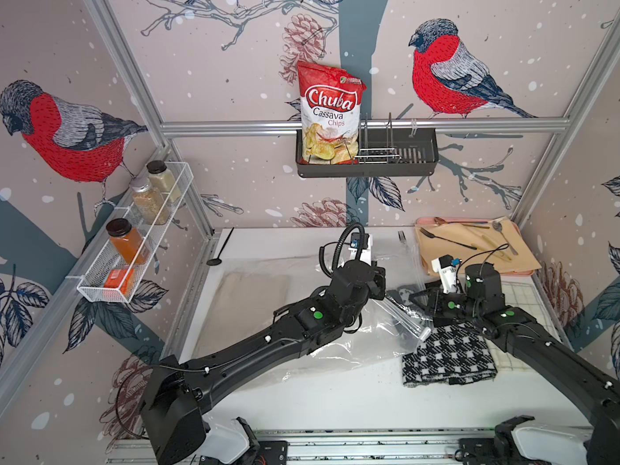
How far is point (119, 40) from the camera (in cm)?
77.0
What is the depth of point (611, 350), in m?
0.834
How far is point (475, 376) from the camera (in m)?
0.837
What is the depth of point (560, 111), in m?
0.950
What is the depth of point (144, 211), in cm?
78.2
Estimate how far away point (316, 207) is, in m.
1.221
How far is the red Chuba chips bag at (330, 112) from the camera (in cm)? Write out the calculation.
True size: about 15.7 cm
Edge pixels: (300, 112), (360, 112)
Size in pixels = 360 - 300 = 60 px
Focal length: about 320 px
Depth = focal length * true size / size in pixels = 320 * 15.7 / 60 = 83.7 cm
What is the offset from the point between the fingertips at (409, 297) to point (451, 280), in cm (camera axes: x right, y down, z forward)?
8.5, -4.8, -6.5
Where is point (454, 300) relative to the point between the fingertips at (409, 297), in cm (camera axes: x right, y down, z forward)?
7.9, -0.7, -10.3
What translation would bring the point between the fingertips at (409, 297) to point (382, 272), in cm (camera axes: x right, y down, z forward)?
-9.0, -7.3, -17.1
